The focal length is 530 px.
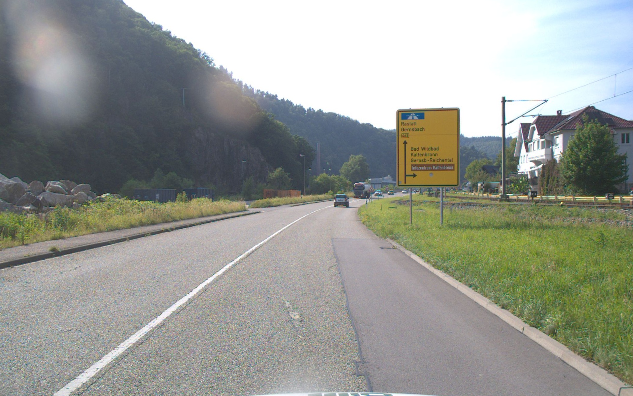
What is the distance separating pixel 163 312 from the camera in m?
7.02

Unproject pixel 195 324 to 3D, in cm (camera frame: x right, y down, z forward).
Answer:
(-151, 148, 635)

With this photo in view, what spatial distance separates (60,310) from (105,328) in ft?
4.16

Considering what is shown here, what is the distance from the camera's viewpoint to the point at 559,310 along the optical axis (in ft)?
20.0

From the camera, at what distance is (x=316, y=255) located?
14293 millimetres

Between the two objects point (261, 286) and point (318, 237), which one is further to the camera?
point (318, 237)

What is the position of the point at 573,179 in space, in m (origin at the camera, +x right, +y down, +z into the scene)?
(25.42, -1.45, 53.71)

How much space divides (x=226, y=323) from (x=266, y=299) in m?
1.59

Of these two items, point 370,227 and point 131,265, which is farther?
point 370,227

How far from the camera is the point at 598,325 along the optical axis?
5308 mm

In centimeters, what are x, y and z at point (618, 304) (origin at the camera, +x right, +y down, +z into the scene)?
(331, 116, 593)

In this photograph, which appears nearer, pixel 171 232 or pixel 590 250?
pixel 590 250

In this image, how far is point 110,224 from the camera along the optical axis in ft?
64.1

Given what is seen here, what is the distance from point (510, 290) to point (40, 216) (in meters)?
16.3

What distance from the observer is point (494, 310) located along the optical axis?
7.31m

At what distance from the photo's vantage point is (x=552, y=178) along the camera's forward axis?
5963 centimetres

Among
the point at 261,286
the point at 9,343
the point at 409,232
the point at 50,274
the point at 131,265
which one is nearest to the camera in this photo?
the point at 9,343

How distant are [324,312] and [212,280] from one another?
10.7 feet

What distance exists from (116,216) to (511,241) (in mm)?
14660

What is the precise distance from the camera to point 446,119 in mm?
21315

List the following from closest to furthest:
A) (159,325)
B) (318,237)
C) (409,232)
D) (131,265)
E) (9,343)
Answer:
1. (9,343)
2. (159,325)
3. (131,265)
4. (409,232)
5. (318,237)

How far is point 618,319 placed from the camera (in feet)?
18.0

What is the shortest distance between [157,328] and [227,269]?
16.6 feet
